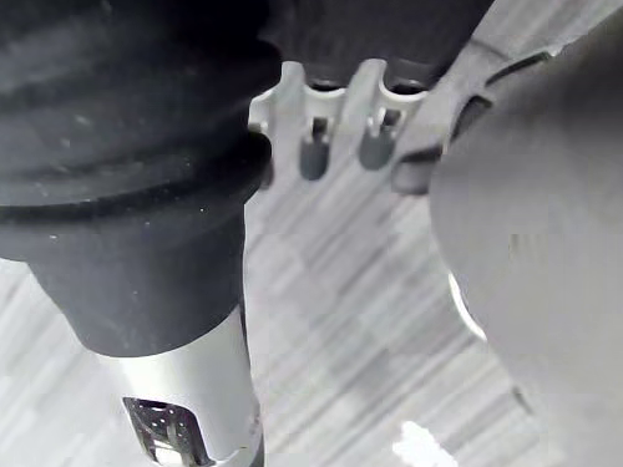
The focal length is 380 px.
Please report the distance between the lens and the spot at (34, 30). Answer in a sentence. The image puts the spot at (34, 30) at a depth of 68 mm.
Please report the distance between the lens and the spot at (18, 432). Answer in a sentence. The image puts the spot at (18, 432) at a depth of 810 mm.
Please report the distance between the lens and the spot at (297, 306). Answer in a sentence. The image puts the spot at (297, 306) at a depth of 628 mm.
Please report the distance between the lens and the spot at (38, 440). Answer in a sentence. The image puts the spot at (38, 440) at a depth of 796 mm.
